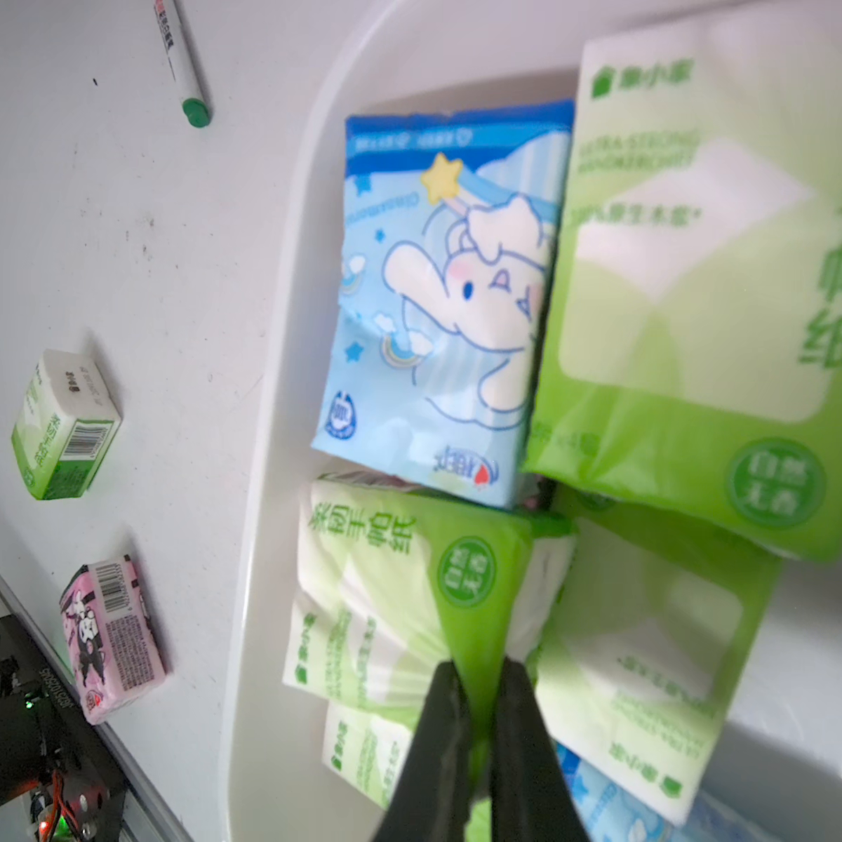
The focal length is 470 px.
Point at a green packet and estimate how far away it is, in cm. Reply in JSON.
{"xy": [758, 127], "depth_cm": 7.0}
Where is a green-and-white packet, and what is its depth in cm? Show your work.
Position in the image: (431, 577)
Edge pixels: (362, 711), (450, 498)
Span in the image = √((450 − 362)² + (711 − 498)²) = 230 px
Real span ≈ 4.7 cm
Depth = focal length × real span ÷ span in the image = 470 × 4.7 ÷ 230 = 9.6 cm
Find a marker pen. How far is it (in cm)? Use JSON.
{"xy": [187, 80], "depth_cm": 22.8}
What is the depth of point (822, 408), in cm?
6.7
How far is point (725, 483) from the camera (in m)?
0.073
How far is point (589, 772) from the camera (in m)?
0.107
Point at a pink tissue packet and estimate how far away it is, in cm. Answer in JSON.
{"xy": [108, 626], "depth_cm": 25.6}
